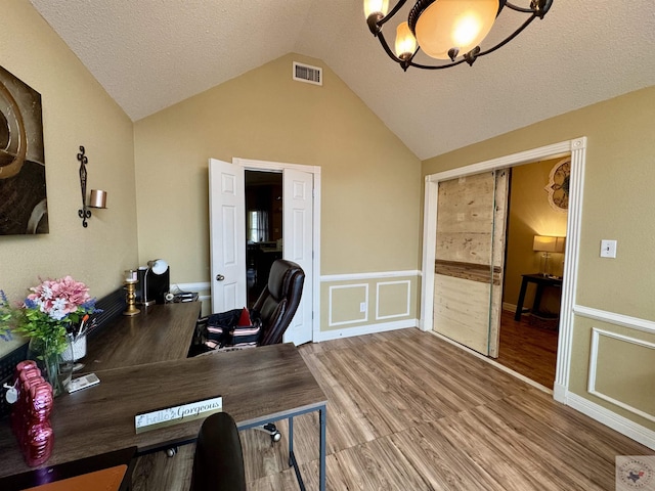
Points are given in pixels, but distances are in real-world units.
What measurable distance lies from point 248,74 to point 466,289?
3345 millimetres

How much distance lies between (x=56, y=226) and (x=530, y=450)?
117 inches

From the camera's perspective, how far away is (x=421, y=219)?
11.7 feet

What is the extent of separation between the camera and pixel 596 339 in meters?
1.94

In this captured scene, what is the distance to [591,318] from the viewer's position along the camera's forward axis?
1972mm

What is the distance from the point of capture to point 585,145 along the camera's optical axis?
1.96m

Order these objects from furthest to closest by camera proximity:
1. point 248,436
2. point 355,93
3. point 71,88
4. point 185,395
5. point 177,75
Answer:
point 355,93 > point 177,75 > point 248,436 > point 71,88 > point 185,395

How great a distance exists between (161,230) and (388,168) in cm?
267

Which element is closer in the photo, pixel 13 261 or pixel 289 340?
pixel 13 261

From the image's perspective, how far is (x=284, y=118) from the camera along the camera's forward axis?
2900 millimetres

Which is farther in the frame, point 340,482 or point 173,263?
point 173,263

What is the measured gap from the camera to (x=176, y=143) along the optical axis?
8.25 ft

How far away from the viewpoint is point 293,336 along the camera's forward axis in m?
3.01

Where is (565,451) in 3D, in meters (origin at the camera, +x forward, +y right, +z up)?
(1.65, 1.48, -1.28)

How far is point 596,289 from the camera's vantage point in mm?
1944

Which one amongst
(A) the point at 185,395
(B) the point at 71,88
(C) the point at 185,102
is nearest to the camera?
(A) the point at 185,395

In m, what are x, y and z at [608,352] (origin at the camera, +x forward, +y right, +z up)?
(1.88, 1.99, -0.76)

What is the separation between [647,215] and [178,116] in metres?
3.70

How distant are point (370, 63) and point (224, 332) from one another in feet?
9.10

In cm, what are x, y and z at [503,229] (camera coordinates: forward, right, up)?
(273, 181, 16)

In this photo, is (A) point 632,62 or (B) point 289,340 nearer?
(A) point 632,62

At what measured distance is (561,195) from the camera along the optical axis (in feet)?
12.0

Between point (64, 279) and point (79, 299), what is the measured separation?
3.7 inches
